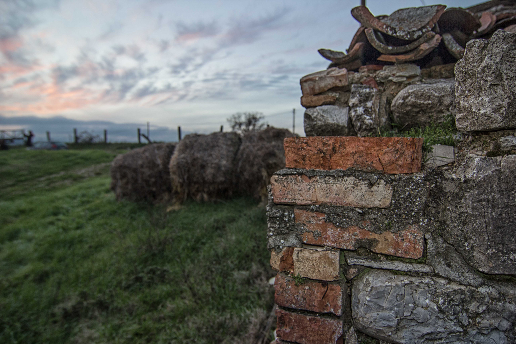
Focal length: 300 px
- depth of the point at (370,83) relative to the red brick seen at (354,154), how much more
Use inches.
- 9.1 inches
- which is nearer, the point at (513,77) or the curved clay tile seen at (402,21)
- the point at (513,77)
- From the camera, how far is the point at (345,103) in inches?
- 31.6 inches
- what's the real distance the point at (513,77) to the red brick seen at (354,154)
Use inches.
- 10.5 inches
